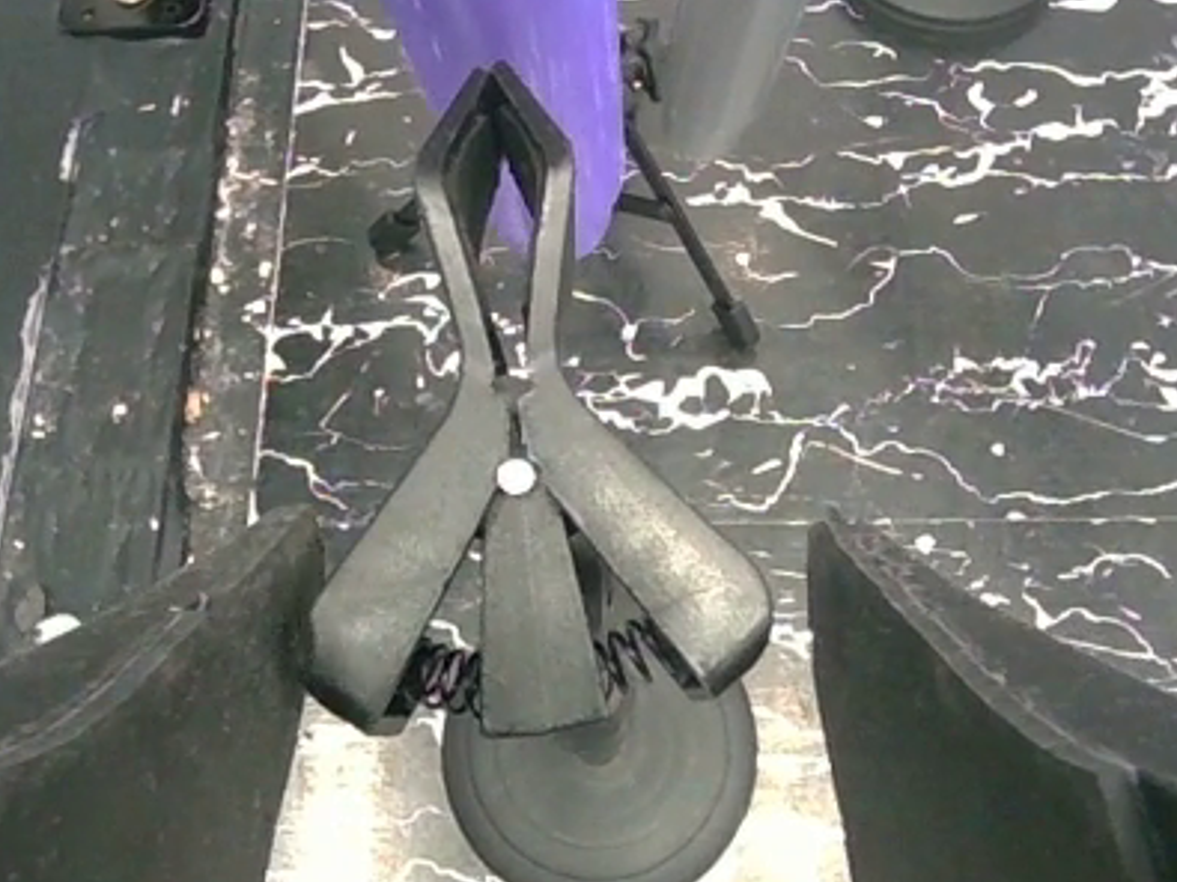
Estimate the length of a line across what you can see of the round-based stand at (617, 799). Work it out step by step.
Actual size ≈ 10.3 cm
Opposite edges: (464, 830), (756, 772)
Size in the image = √((756 − 464)² + (830 − 772)²) = 298 px
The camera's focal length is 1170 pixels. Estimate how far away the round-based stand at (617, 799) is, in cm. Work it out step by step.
Depth = focal length × actual size ÷ size in the image = 1170 × 10.3 ÷ 298 = 40.4 cm
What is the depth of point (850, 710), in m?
0.125
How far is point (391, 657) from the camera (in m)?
0.123
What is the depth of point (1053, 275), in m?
0.477
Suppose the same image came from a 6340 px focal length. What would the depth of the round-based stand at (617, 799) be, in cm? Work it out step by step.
Depth = focal length × actual size ÷ size in the image = 6340 × 10.3 ÷ 298 = 219.1 cm
